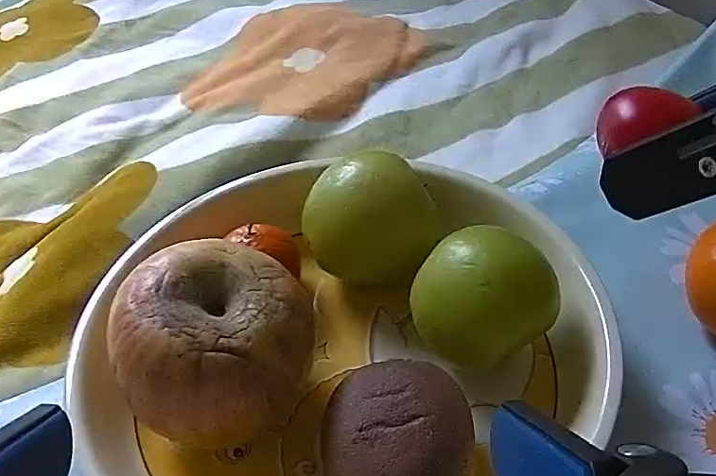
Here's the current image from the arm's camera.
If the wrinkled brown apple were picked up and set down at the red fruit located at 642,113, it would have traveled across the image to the right.
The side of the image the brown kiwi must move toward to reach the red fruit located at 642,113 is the right.
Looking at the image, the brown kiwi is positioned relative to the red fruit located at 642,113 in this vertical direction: down.
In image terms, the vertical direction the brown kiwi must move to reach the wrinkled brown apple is up.
